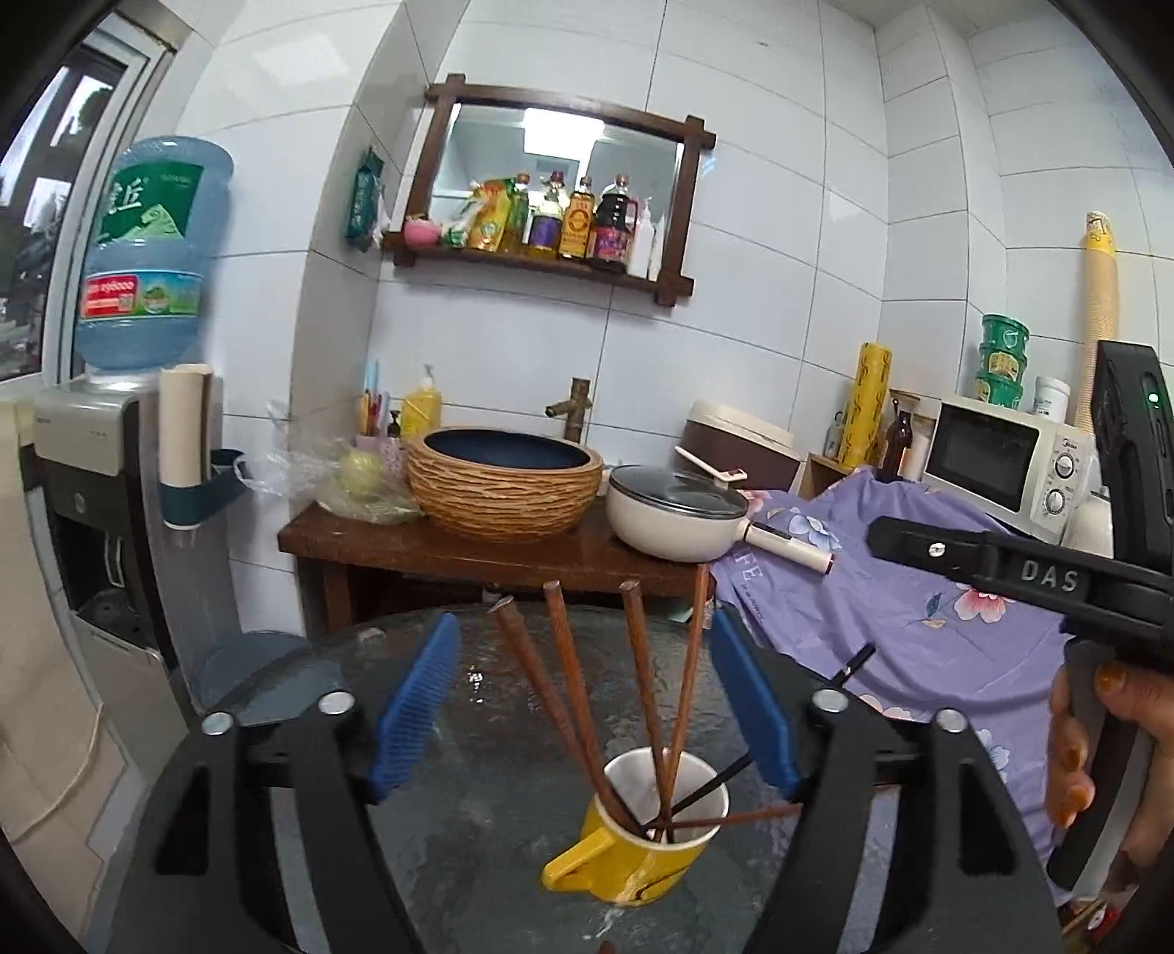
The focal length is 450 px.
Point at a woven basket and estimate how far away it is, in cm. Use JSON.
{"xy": [507, 505], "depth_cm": 73.6}
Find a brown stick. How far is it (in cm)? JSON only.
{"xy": [511, 627], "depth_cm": 20.0}
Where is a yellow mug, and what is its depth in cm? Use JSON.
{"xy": [621, 869], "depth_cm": 20.6}
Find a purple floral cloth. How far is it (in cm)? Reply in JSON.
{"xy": [952, 643], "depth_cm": 58.7}
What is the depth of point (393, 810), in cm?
26.8
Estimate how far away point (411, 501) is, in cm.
79.4
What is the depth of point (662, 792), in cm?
23.2
